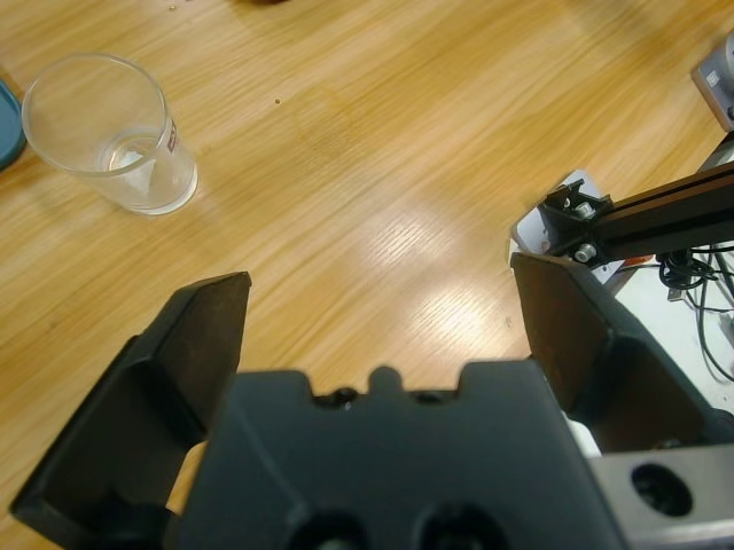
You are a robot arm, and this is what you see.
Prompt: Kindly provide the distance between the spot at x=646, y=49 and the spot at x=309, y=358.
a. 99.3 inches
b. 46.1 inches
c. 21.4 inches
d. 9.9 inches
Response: c

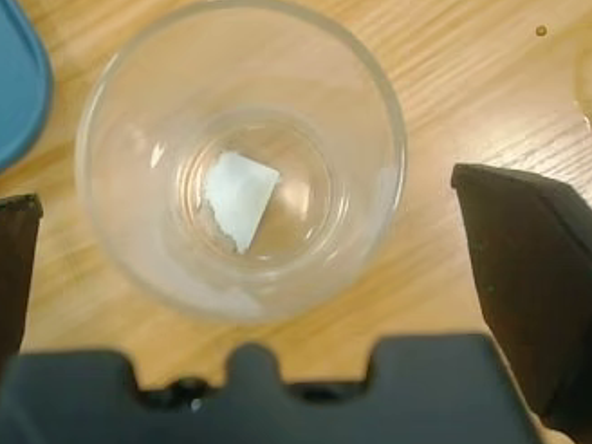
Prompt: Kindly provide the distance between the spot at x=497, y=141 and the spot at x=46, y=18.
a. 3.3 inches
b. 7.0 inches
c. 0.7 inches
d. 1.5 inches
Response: b

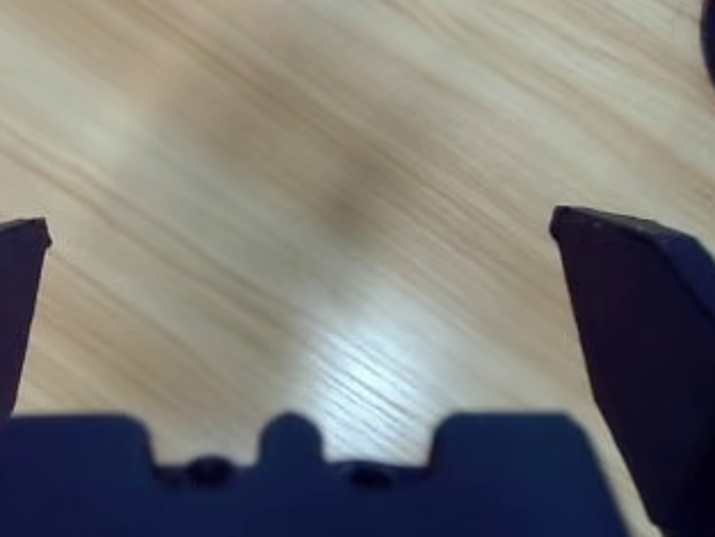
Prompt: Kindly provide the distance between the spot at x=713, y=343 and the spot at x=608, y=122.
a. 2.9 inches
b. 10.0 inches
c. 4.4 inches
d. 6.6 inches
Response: b

